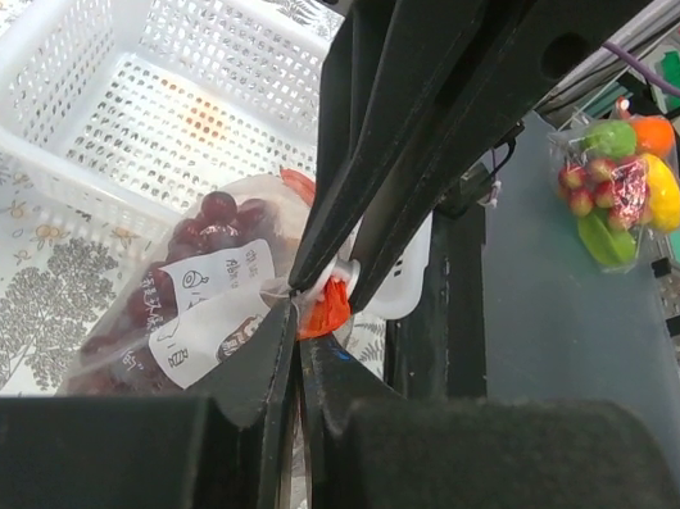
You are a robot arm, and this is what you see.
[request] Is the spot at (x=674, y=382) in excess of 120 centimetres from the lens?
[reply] no
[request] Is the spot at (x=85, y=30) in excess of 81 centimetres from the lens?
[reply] no
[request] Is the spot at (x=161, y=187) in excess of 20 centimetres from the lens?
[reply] yes
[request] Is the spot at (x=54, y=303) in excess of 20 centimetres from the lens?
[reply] yes
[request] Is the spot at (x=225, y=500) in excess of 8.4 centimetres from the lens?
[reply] no
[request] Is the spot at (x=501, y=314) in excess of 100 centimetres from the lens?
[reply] no
